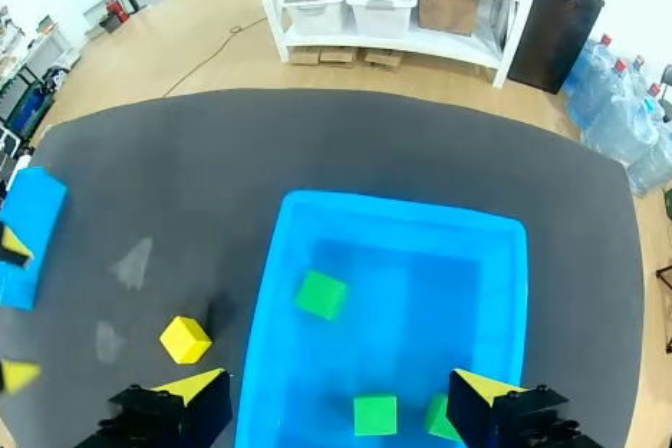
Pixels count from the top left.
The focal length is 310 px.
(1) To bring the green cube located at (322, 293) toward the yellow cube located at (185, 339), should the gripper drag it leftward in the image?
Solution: Yes
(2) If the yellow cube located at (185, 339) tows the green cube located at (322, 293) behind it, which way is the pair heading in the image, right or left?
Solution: Left
